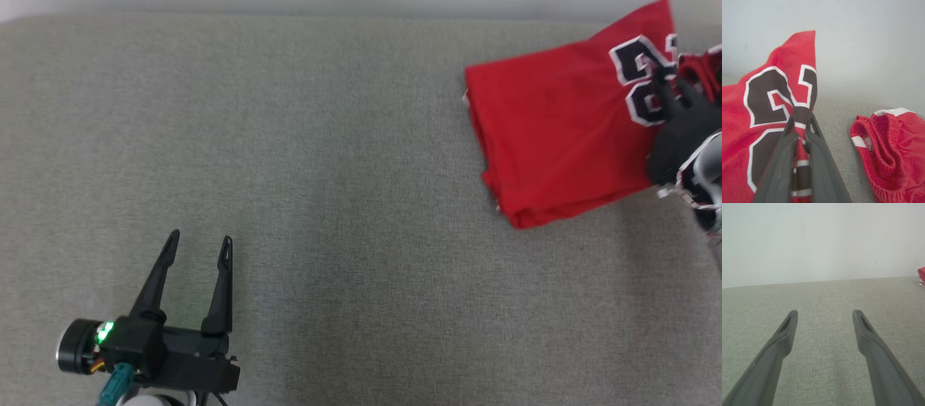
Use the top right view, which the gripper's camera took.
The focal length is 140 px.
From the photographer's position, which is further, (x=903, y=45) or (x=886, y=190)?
(x=903, y=45)

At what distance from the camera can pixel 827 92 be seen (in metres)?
0.431

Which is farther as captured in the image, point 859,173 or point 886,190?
point 859,173

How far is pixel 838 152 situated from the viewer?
193mm

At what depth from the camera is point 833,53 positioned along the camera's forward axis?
13.93 inches

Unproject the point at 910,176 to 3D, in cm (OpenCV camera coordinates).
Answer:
(9.7, 8.4, 15.8)

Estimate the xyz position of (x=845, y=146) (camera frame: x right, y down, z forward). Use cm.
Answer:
(3.2, 6.6, 20.3)

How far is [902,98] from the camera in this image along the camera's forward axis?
1.446 feet

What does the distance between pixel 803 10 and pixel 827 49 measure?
0.307 feet

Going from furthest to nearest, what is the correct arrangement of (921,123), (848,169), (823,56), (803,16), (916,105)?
(916,105) → (823,56) → (803,16) → (921,123) → (848,169)

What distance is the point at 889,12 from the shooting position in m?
0.298

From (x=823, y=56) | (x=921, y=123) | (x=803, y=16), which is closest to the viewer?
(x=921, y=123)

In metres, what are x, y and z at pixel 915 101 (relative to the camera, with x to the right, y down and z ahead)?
(0.275, 0.001, 0.447)

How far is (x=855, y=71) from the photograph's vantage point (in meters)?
0.386

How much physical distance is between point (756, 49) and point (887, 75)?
0.348 metres

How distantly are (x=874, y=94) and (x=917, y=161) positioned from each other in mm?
279

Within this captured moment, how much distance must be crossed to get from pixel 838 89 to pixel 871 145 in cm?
24.7

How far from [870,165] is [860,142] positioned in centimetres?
3.5

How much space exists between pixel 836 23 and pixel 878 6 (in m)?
0.084

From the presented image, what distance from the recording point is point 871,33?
12.75 inches

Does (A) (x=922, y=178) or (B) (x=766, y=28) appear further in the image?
(B) (x=766, y=28)

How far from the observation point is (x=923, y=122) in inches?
8.53

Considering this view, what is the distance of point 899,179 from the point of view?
0.505 feet
